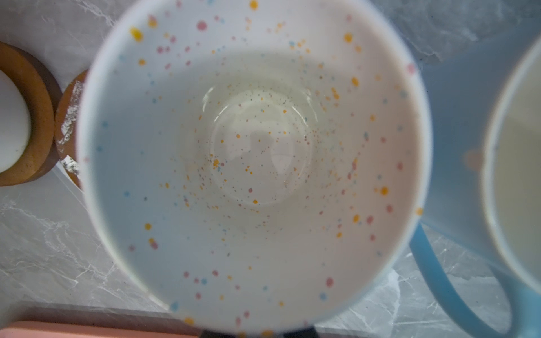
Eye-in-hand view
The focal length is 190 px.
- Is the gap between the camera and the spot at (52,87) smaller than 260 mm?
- Yes.
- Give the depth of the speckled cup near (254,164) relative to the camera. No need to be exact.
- 137 mm.
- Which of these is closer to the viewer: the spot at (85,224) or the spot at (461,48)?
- The spot at (461,48).
